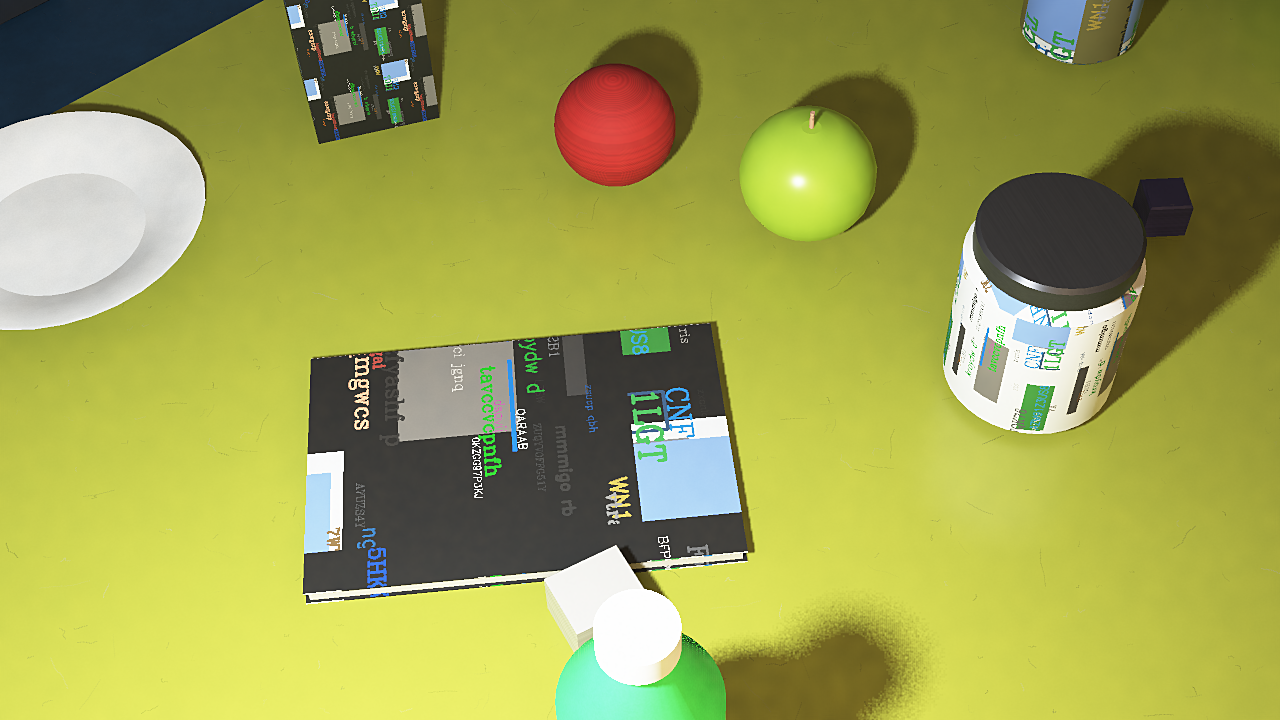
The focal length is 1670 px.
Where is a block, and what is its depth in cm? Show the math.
Position in the image: (1163, 206)
Opposite edges: (1161, 179), (1164, 235)
Apparent size = sqrt((1164 - 1161)^2 + (235 - 179)^2) = 56 px
True size ≈ 3.0 cm
Distance = focal length * true size / apparent size = 1670 * 3.0 / 56 = 89.5 cm
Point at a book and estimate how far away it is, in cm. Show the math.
Position in the image: (516, 462)
Opposite edges: (307, 481), (729, 441)
Apparent size = sqrt((729 - 307)^2 + (481 - 441)^2) = 424 px
True size ≈ 20.3 cm
Distance = focal length * true size / apparent size = 1670 * 20.3 / 424 = 80.0 cm
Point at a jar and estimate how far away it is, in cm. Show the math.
Position in the image: (1044, 302)
Opposite edges: (1020, 432), (1071, 174)
Apparent size = sqrt((1071 - 1020)^2 + (432 - 174)^2) = 263 px
True size ≈ 12.6 cm
Distance = focal length * true size / apparent size = 1670 * 12.6 / 263 = 80.0 cm
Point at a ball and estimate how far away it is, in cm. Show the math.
Position in the image: (615, 125)
Opposite edges: (587, 70), (642, 179)
Apparent size = sqrt((642 - 587)^2 + (179 - 70)^2) = 122 px
True size ≈ 6.5 cm
Distance = focal length * true size / apparent size = 1670 * 6.5 / 122 = 89.0 cm
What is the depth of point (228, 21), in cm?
103.2
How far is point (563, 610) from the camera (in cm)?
73.3
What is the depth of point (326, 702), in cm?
73.6
